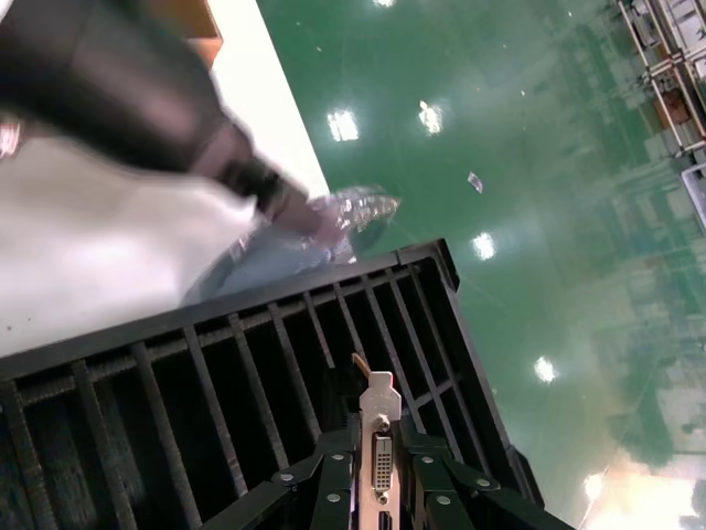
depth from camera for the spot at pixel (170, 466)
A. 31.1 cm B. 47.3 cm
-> A
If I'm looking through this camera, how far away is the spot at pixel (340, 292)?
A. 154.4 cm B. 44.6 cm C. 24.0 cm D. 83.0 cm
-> B
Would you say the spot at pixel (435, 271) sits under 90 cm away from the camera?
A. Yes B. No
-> A
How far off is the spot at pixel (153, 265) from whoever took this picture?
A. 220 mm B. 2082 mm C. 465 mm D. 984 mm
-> C
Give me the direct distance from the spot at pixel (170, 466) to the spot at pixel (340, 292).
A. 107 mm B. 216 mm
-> B
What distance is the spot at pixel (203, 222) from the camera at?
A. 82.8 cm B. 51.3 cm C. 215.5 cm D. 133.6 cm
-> B
